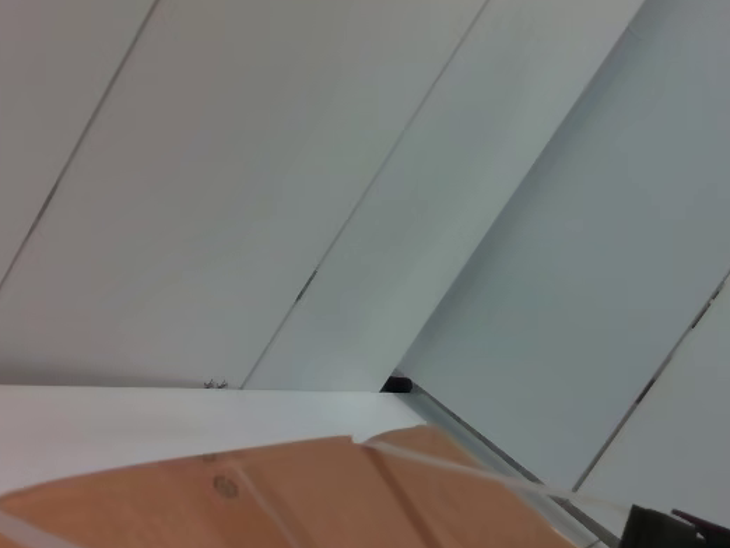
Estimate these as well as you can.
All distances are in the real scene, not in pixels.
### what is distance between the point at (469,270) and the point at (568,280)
16.7 centimeters

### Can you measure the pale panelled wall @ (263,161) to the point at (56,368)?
29.7 centimeters

